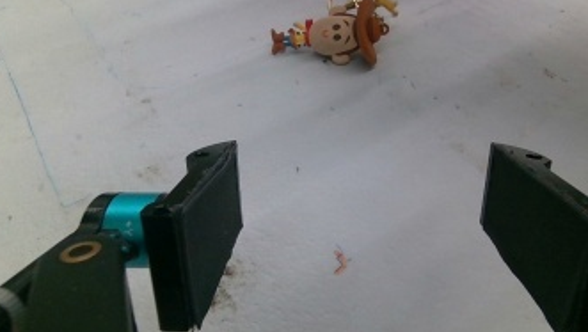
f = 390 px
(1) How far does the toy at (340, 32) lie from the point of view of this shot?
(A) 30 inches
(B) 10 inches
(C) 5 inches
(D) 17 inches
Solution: B
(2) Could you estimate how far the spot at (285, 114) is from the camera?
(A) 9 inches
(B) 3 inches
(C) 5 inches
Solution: A
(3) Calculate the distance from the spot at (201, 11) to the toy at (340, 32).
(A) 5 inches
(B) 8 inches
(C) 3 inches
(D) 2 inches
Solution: A
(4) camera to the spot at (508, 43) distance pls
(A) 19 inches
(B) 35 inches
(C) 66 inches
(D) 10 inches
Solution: D
